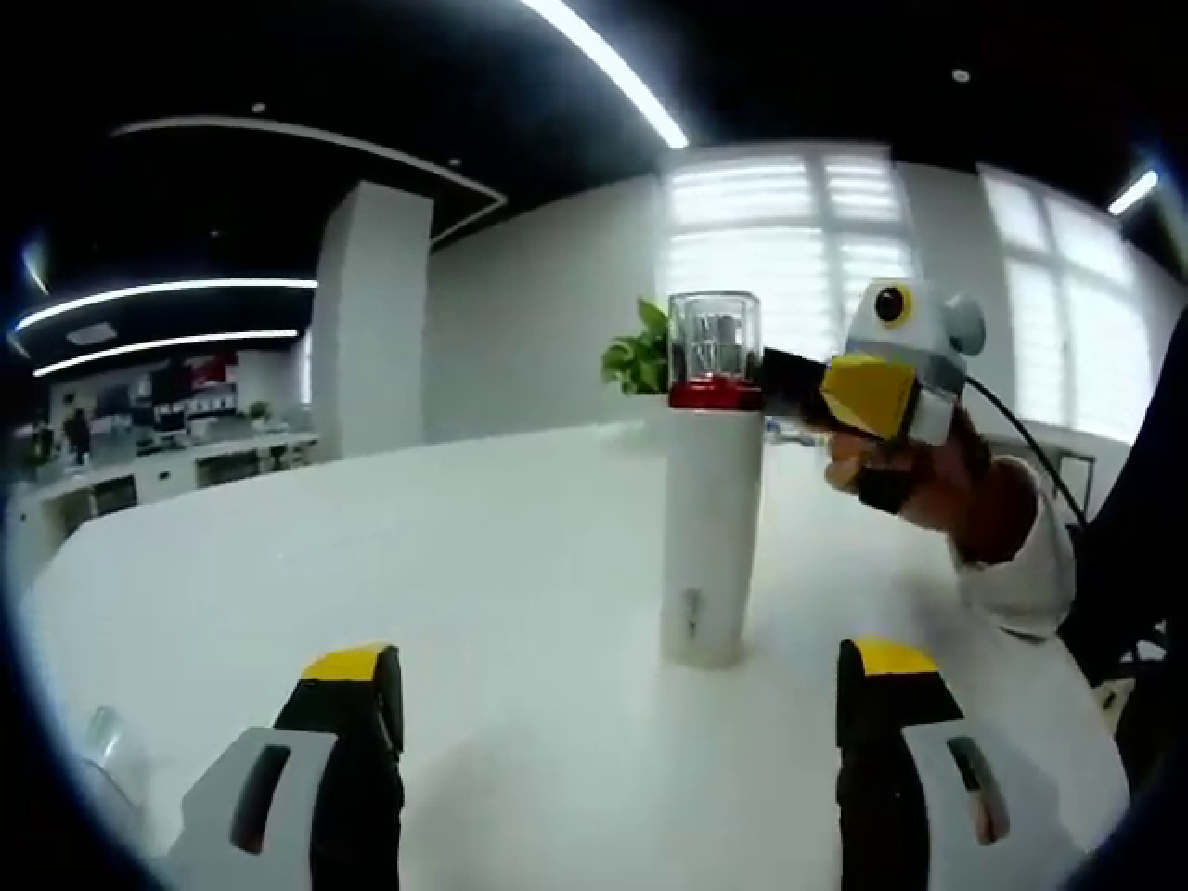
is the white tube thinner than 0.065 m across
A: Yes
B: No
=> A: Yes
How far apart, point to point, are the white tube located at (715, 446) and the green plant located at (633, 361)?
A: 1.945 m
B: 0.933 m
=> B: 0.933 m
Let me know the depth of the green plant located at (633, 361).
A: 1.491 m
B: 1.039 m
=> B: 1.039 m
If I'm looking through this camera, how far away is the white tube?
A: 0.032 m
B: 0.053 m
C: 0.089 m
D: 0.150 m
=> D: 0.150 m
